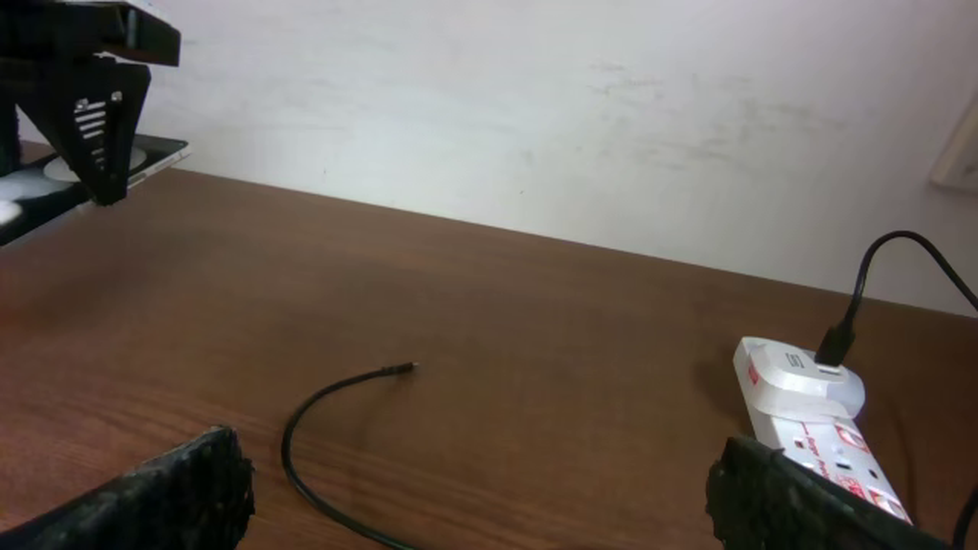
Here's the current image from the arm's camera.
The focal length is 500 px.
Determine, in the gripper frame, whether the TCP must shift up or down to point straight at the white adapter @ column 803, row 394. down
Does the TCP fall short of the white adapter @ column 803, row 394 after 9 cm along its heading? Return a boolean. true
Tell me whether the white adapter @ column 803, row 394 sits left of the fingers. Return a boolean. false
